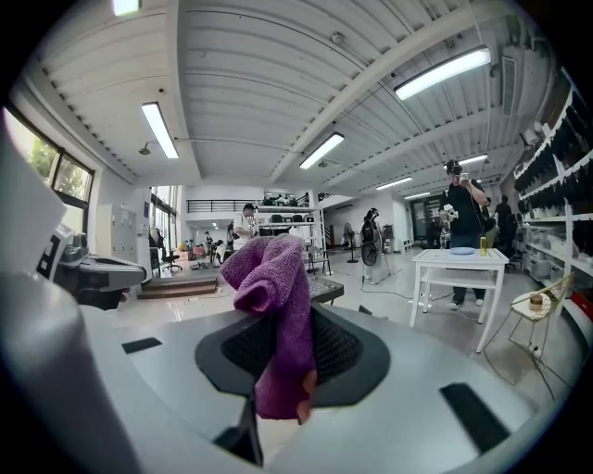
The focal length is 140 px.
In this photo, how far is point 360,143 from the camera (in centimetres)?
252.5

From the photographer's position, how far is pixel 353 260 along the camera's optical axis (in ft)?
15.720

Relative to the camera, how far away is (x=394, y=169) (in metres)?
3.674

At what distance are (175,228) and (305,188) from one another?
713.6 cm

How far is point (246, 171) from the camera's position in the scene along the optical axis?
351.0 cm

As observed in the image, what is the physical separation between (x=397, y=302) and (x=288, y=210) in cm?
321.4

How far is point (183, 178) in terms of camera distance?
289.5 cm

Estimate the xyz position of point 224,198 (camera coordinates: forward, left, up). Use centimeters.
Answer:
(601.4, 331.7, 169.5)

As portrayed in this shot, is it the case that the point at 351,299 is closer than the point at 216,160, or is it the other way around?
the point at 351,299

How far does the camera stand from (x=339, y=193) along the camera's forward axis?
496.4 cm

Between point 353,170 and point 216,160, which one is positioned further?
point 353,170

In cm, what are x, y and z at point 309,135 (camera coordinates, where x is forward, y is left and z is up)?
(209.5, -23.5, 169.5)

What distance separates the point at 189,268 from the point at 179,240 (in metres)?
3.326

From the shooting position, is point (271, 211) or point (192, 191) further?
point (192, 191)

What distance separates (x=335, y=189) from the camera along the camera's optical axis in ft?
16.184

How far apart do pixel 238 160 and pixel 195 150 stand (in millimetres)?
997

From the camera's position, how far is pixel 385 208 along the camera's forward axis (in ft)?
16.345

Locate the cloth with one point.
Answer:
[274, 305]
